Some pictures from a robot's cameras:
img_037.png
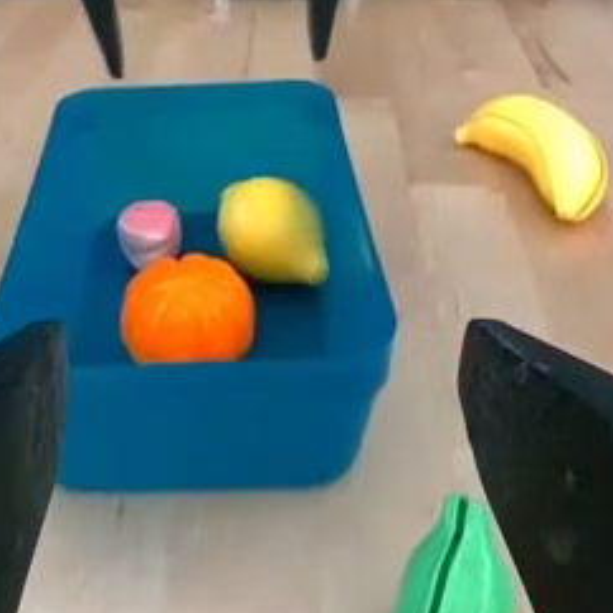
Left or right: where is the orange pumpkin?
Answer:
left
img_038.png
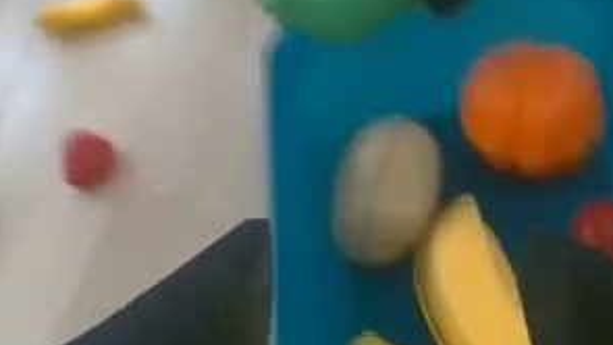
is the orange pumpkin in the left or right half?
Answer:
right
